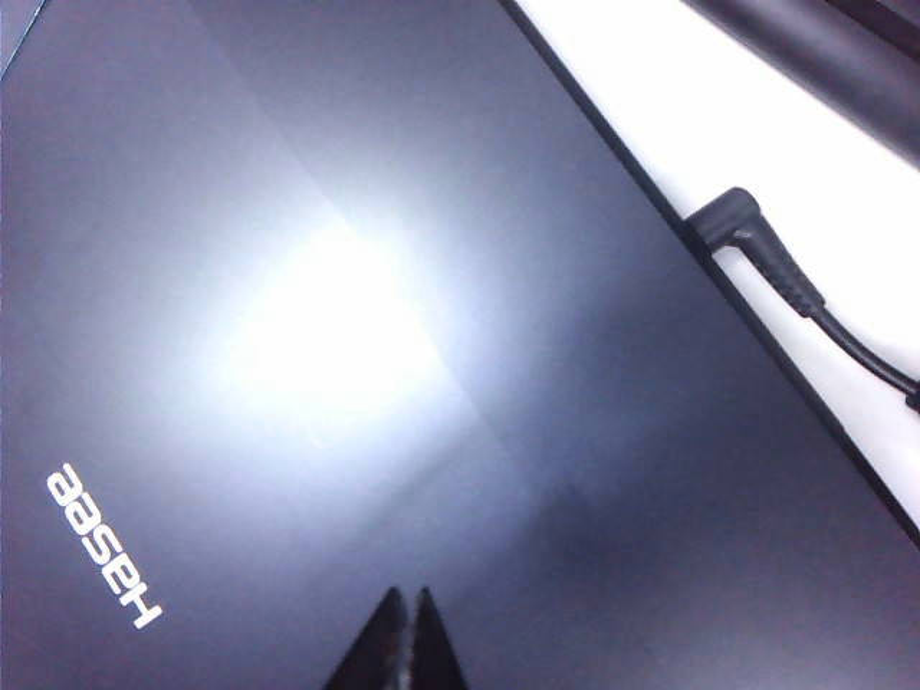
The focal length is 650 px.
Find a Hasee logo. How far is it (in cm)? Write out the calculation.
Pixel: (104, 546)
Edges: (57, 473), (151, 621)
Span in pixels = sqrt((151 - 57)^2 + (621 - 473)^2) = 175 px
Physical span ≈ 4.8 cm
Depth = focal length * physical span / span in pixels = 650 * 4.8 / 175 = 17.8 cm
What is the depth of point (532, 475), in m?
0.16
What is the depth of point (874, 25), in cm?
15.6
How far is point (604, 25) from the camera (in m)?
0.17
